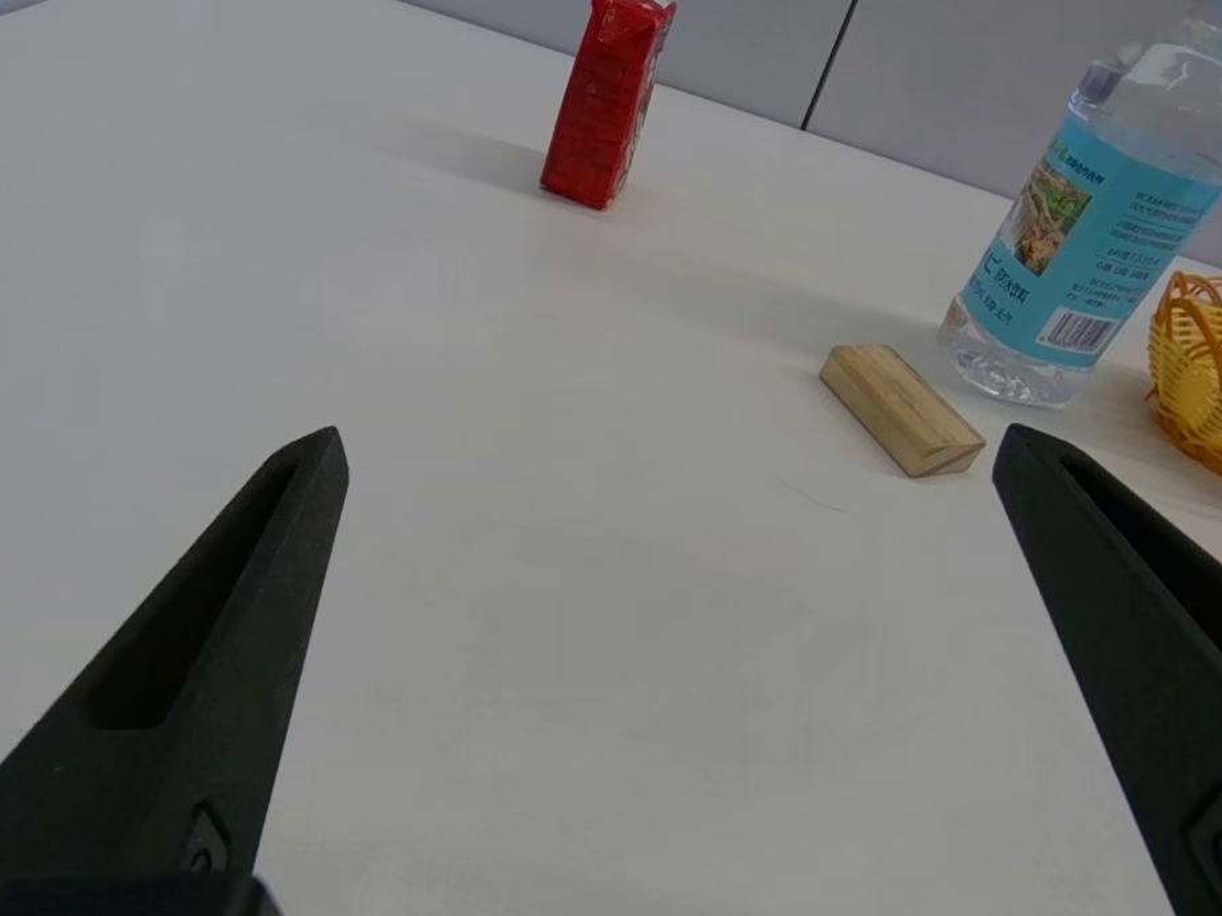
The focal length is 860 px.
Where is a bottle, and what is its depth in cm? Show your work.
Position in the image: (1159, 138)
Edge pixels: (1057, 130), (1190, 232)
Apparent size = sqrt((1190 - 1057)**2 + (232 - 130)**2) = 168 px
Real size ~ 6.3 cm
Distance from the camera = focal length * real size / apparent size = 860 * 6.3 / 168 = 32.2 cm
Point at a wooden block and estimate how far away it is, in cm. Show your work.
Position in the image: (880, 389)
Edge pixels: (837, 347), (960, 470)
Apparent size = sqrt((960 - 837)**2 + (470 - 347)**2) = 174 px
Real size ~ 6.6 cm
Distance from the camera = focal length * real size / apparent size = 860 * 6.6 / 174 = 32.6 cm
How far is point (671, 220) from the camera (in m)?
0.43
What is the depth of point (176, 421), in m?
0.23
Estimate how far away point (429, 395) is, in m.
0.27
